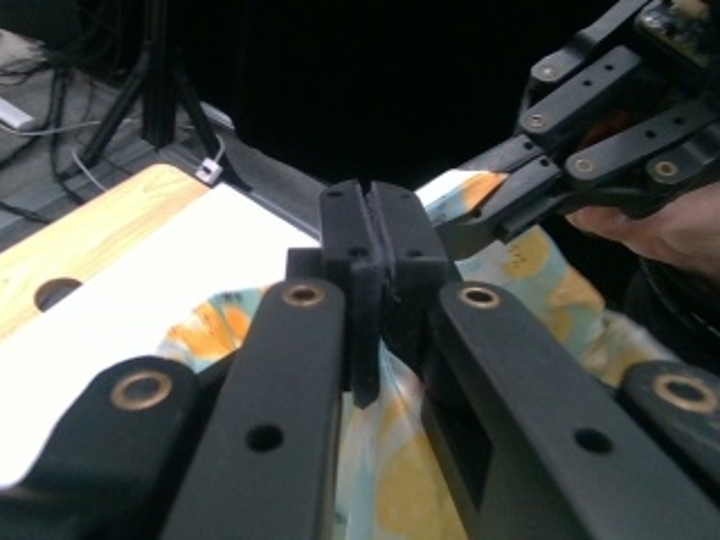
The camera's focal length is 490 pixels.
Estimate depth: point <685, 244>. In millimetres, please. Roughly is fine. 213 mm
Estimate depth: point <118, 23>. In millimetres, please. Roughly is fine. 1554 mm
Estimate depth: point <552, 192>. In millimetres, please. Roughly is fine. 171 mm
Estimate depth: point <37, 334>. In millimetres, please. Roughly is fine. 424 mm
Estimate depth: point <298, 354>. In millimetres, please. Roughly is fine. 65 mm
